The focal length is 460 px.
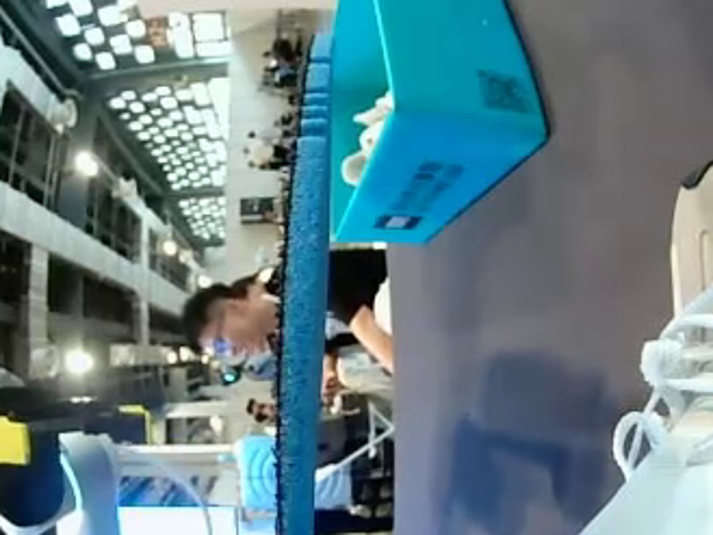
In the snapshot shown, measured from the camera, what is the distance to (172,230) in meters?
8.32

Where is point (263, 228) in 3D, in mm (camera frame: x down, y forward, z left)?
(-729, 8084, 1642)

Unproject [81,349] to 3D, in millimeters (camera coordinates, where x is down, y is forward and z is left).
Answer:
(1227, 6761, 4731)

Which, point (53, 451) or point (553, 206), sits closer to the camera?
point (53, 451)

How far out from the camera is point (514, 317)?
43.8cm

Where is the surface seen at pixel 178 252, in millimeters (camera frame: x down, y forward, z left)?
(-387, 8275, 3347)

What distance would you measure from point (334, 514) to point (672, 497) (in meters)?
3.56

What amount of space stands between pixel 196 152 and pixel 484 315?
847.8cm

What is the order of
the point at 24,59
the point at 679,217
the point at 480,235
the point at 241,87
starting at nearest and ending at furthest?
the point at 679,217, the point at 480,235, the point at 24,59, the point at 241,87

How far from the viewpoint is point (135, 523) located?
1.55m

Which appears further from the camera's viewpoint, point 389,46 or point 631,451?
point 389,46

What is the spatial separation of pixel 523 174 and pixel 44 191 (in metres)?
8.02

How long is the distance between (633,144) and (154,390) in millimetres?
8388

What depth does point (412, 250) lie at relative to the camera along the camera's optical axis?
763 mm

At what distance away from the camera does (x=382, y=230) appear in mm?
634

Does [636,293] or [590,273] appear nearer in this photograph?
[636,293]

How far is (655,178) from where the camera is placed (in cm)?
24.9

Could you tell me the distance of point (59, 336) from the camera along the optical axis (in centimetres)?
649.5

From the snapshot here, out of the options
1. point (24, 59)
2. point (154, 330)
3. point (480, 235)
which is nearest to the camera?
point (480, 235)

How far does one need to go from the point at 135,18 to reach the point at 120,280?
15.932 ft

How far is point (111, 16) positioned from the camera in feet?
18.93

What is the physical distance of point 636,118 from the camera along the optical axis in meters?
0.26

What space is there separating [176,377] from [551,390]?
814.6 cm
